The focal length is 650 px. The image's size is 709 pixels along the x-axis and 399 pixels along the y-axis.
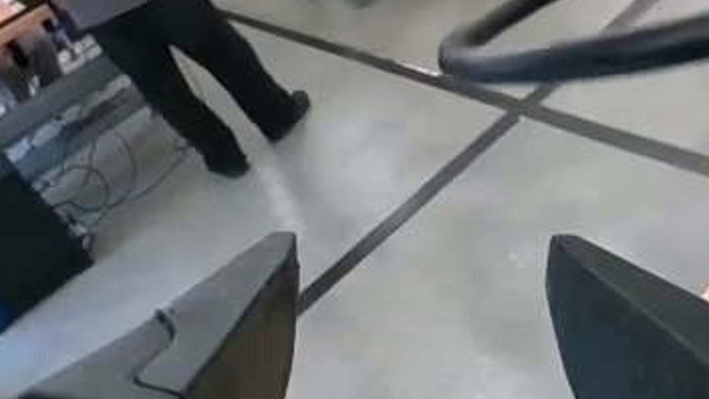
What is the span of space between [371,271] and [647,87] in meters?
1.06

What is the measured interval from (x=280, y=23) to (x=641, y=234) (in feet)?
8.72

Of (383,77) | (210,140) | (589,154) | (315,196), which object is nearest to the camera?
(589,154)

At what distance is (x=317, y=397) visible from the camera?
1.68 metres

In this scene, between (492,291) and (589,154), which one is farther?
(589,154)

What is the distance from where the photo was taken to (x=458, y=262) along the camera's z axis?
1823 millimetres

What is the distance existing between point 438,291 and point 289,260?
5.620 feet

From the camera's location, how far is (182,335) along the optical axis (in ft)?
0.23

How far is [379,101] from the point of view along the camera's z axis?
2.66 metres

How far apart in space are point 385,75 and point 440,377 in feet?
5.14

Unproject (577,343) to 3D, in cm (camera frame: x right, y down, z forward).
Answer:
(3.2, 2.1, 9.5)

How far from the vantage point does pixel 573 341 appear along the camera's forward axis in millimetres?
96

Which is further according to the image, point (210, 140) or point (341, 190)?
point (210, 140)

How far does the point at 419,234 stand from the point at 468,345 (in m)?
0.45

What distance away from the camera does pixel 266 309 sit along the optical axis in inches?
3.28

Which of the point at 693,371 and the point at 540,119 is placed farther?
the point at 540,119

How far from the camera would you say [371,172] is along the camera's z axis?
2313mm

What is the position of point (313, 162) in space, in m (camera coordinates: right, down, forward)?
(-0.156, -0.145, 2.513)

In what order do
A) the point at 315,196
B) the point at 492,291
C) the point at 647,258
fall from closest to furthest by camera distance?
the point at 647,258
the point at 492,291
the point at 315,196

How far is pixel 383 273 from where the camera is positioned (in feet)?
6.27

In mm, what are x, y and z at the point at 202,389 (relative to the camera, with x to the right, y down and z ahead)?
(-14, 18, 64)

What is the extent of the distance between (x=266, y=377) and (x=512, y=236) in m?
1.78

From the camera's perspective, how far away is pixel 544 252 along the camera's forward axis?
1.72 metres
